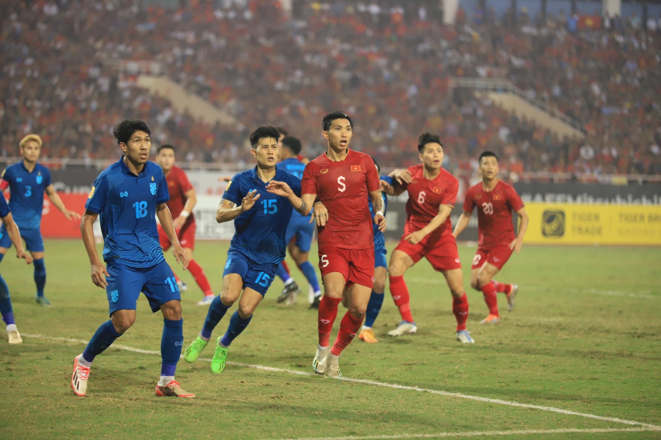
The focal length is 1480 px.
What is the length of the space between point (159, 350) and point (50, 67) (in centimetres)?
4805

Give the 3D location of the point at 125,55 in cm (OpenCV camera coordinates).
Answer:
(-953, -766, 6875)

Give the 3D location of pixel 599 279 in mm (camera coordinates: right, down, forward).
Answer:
(6118, 1343, 33625)

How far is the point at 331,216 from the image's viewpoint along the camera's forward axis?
14.0m

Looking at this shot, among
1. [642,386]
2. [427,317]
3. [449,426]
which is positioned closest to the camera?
[449,426]

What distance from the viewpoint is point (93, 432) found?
32.4ft

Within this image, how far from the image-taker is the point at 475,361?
1546 centimetres

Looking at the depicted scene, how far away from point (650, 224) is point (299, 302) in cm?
3502

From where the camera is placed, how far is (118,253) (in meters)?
11.8

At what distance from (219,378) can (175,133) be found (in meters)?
49.2

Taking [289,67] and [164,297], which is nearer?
[164,297]

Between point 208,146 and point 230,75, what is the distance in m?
9.37

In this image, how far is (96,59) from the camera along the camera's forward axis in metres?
65.7

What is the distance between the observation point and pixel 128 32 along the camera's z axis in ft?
230

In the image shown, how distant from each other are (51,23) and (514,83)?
1029 inches

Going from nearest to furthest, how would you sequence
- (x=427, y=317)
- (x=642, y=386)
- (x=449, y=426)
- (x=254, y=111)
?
(x=449, y=426) → (x=642, y=386) → (x=427, y=317) → (x=254, y=111)

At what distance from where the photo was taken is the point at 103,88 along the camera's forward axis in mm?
63531

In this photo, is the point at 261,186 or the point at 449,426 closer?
the point at 449,426

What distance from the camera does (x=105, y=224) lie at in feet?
39.5

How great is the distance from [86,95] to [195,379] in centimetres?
4974

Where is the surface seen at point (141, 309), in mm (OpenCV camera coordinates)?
(-2896, 1373, 22641)

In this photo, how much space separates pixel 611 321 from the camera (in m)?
21.6

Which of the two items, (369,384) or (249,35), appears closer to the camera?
(369,384)
